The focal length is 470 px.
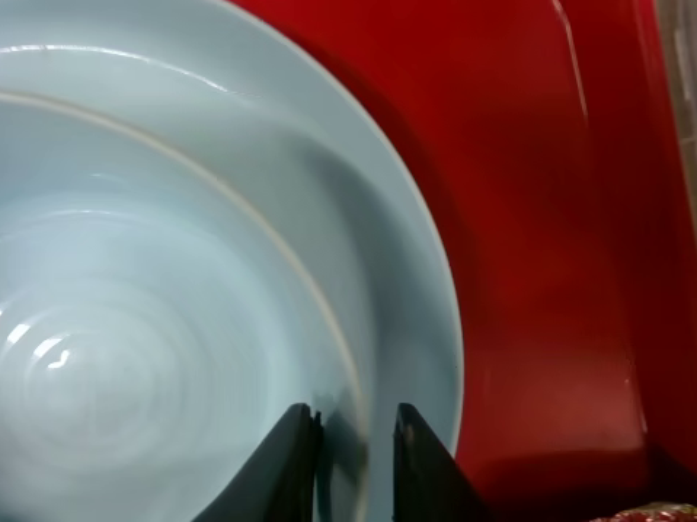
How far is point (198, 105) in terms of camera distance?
11.9 cm

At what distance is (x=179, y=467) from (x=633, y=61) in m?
0.160

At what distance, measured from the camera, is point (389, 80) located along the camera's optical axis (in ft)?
0.411

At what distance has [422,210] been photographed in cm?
11.8

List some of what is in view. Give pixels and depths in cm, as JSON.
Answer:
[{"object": "red tray", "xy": [530, 172], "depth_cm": 13.1}, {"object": "plate", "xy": [422, 275], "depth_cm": 12.0}, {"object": "light blue bowl", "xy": [80, 333], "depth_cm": 12.2}]

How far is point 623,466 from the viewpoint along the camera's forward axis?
0.141 meters

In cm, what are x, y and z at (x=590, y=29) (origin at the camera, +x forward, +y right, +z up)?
(12.5, 6.5, 6.3)

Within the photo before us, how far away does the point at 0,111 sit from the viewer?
0.114 meters

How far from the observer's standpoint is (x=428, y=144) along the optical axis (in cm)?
12.8

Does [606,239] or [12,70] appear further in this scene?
[606,239]

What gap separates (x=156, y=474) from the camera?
0.412 ft

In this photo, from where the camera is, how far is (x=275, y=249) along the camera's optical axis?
12.4cm

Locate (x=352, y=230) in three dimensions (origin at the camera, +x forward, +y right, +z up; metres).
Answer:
(0.122, 0.001, 0.008)

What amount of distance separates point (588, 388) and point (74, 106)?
16.0 centimetres

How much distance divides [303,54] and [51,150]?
0.066 meters

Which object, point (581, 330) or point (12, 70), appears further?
point (581, 330)

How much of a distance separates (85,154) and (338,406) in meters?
0.091
